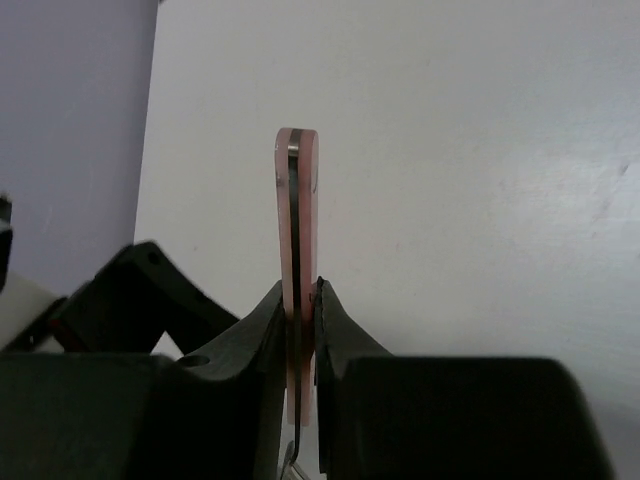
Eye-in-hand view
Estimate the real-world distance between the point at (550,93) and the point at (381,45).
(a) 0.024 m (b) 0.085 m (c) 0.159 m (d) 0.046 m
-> c
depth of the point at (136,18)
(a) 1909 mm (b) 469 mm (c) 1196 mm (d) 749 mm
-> d
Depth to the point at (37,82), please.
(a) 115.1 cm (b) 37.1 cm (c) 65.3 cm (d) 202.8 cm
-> c
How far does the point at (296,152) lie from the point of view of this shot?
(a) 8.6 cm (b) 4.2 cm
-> a
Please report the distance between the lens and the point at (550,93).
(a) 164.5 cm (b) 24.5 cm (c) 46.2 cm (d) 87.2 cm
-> b
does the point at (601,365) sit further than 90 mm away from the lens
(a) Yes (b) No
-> a
